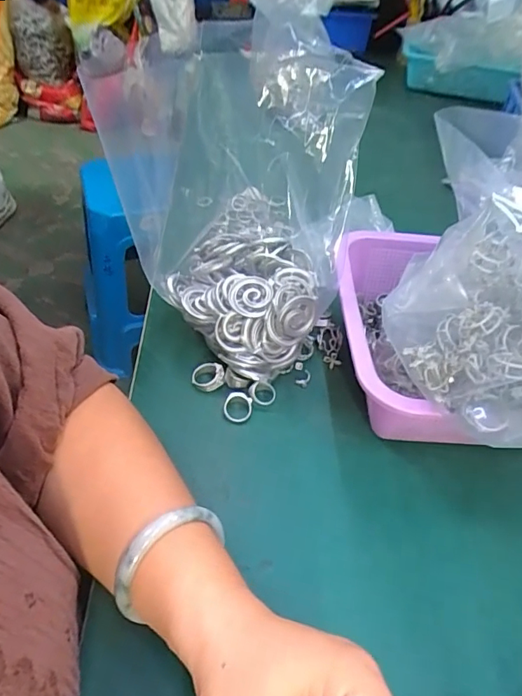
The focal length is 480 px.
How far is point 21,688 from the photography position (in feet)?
0.595

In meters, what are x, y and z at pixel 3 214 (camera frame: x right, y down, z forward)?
(-0.910, -0.471, 1.691)

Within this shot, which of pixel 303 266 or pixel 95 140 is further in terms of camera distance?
pixel 95 140

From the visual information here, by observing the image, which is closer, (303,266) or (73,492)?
(73,492)

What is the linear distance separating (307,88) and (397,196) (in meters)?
0.436

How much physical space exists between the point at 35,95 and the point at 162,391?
2400 millimetres

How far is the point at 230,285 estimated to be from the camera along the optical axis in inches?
16.21

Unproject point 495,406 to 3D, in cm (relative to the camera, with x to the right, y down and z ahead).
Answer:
(15.3, 3.8, 31.6)

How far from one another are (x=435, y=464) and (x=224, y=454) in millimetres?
171

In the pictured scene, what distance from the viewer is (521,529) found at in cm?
35.8

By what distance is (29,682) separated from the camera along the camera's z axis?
18.5cm

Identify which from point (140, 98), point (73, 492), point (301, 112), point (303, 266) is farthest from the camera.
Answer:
point (140, 98)

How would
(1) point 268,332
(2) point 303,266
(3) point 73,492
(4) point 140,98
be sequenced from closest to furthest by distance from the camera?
(3) point 73,492 < (1) point 268,332 < (2) point 303,266 < (4) point 140,98

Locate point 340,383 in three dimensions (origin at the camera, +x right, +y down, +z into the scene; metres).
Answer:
(0.073, 0.033, 0.441)

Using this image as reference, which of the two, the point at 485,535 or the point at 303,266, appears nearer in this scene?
the point at 485,535

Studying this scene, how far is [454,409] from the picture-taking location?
316 mm

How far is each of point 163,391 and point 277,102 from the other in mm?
243

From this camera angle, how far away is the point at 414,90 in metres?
1.037

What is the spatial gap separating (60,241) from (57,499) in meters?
1.699

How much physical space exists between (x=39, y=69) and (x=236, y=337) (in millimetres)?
2377

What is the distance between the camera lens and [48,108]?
2267 millimetres

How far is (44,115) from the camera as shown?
228.1 centimetres

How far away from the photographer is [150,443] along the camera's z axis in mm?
312
